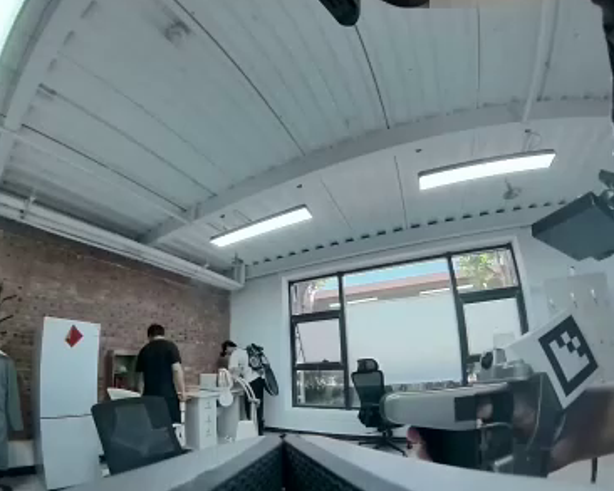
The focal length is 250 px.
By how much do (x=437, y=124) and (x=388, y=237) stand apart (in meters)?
1.998

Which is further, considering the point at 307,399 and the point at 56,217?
the point at 307,399

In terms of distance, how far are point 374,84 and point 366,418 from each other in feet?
10.568

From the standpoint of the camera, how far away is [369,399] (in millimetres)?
2704

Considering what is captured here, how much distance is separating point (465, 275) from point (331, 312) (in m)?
2.106

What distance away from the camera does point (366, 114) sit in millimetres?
1954

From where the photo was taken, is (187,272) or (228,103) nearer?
(228,103)

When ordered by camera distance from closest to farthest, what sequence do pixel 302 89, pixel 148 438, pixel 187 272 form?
pixel 148 438
pixel 302 89
pixel 187 272

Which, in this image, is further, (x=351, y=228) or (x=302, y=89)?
(x=351, y=228)

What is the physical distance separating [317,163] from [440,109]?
1.081 metres

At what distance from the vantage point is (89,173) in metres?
1.999

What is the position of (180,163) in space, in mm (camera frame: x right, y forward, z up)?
(-1133, 2184, 801)

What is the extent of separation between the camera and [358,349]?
3590 millimetres

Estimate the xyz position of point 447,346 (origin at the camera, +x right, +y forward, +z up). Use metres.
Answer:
(1.990, 3.132, -1.305)

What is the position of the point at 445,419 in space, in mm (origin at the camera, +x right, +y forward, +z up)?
(110, 151, -125)

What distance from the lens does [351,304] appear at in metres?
3.921

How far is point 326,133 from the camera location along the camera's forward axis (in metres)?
2.111

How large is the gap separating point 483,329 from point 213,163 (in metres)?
3.841

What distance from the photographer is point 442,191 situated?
112.20 inches

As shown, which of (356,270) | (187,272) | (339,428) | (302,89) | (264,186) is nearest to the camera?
(302,89)

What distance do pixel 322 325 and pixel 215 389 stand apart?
1990mm

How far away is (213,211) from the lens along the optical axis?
2.606 metres

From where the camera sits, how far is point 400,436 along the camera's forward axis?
8.503 ft
